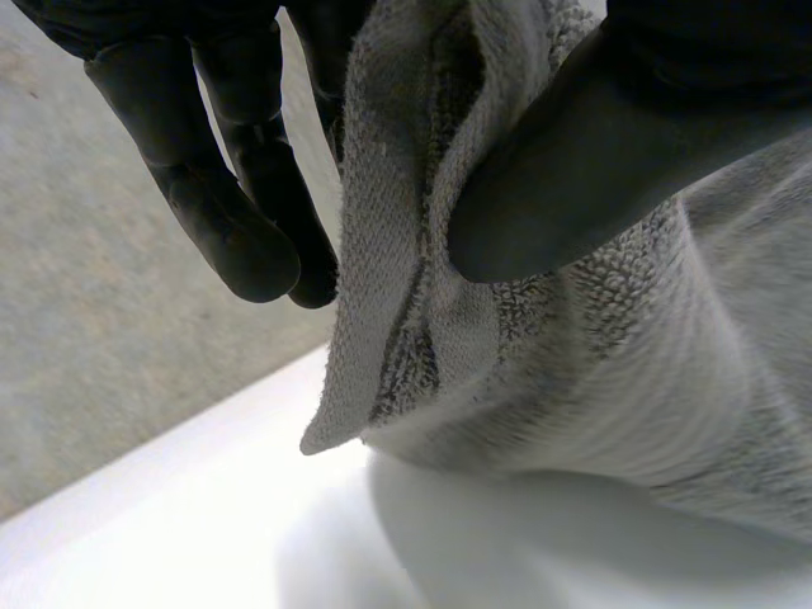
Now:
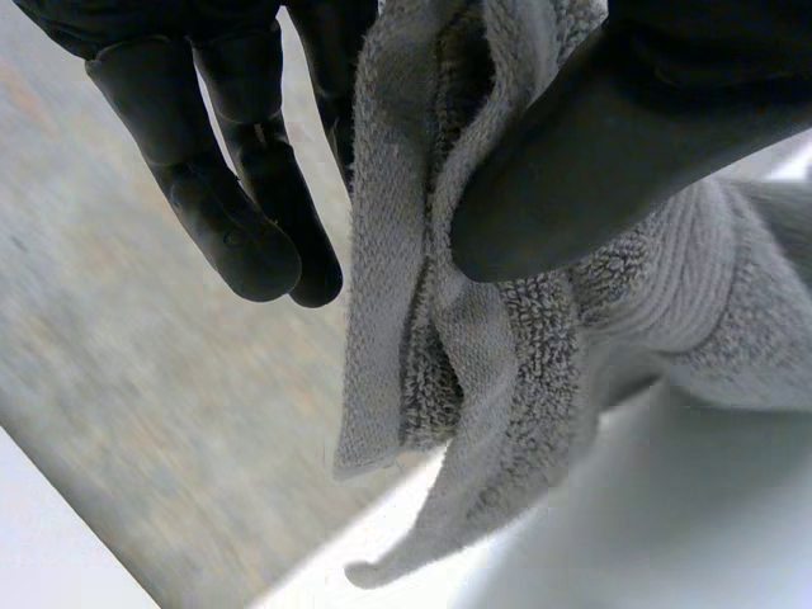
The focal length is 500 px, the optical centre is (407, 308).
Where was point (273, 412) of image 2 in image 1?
[53, 328]
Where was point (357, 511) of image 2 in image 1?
[134, 443]
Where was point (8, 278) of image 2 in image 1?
out of view
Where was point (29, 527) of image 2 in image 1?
out of view
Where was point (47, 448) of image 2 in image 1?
out of view
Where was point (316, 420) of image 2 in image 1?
[103, 344]
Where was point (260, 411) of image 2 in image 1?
[37, 324]
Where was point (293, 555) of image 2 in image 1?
[52, 479]
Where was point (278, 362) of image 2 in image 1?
[68, 275]
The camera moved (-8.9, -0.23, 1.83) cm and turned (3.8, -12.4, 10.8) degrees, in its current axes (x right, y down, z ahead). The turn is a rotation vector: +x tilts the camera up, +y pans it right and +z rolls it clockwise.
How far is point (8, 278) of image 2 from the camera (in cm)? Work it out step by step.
In image 1: out of view, so can't triangulate
Depth by eye ≈ 52.4 cm
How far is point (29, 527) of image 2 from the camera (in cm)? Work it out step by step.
In image 1: out of view, so can't triangulate
Depth by eye ≈ 46.9 cm
